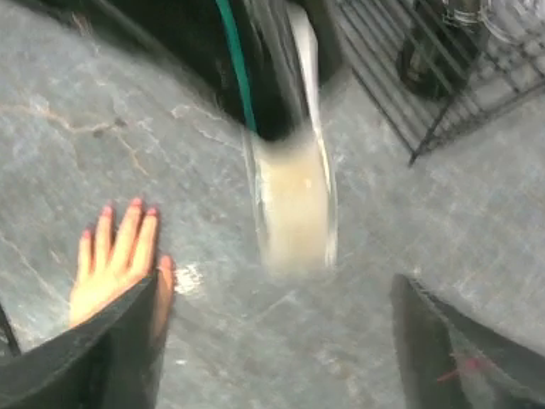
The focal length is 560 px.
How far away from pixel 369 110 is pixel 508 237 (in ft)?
0.672

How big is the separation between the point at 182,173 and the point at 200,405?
236mm

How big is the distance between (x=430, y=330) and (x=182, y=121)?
53.2cm

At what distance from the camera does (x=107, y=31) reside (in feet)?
0.363

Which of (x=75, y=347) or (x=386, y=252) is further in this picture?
(x=386, y=252)

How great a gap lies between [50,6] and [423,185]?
531 mm

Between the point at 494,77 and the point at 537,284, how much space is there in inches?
9.55

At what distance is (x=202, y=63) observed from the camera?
111 mm

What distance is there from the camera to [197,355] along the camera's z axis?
1.743 ft

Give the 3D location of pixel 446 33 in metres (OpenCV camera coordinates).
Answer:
(0.167, -0.164, 0.529)

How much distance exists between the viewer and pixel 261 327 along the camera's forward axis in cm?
54.1

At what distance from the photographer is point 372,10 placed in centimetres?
67.1

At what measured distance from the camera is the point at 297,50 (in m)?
0.112

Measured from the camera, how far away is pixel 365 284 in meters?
0.558

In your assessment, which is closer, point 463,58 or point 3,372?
point 3,372

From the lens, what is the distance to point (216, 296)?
551 mm

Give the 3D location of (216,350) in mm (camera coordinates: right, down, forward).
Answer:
(-54, 140, 533)

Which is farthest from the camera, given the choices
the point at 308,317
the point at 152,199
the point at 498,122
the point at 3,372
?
the point at 498,122

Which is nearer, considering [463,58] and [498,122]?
[463,58]

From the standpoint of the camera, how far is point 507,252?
573mm

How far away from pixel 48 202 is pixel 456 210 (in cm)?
42.9

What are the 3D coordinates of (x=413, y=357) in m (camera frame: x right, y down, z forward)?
(0.033, 0.036, 0.129)

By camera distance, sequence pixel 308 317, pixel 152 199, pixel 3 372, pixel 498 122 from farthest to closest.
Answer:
pixel 498 122 > pixel 152 199 > pixel 308 317 > pixel 3 372
